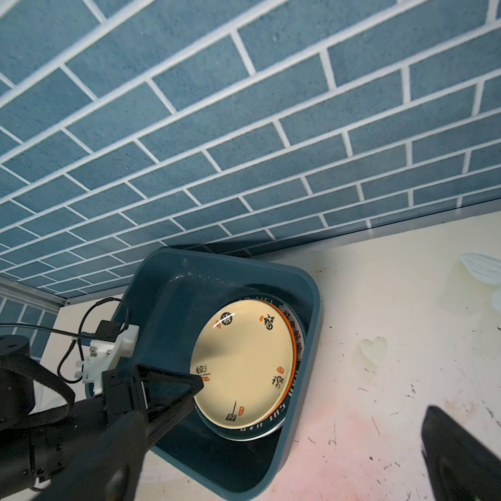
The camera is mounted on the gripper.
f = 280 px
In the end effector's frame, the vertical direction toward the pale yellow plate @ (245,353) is down.
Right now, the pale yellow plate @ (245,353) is 30.7 cm from the gripper tips.
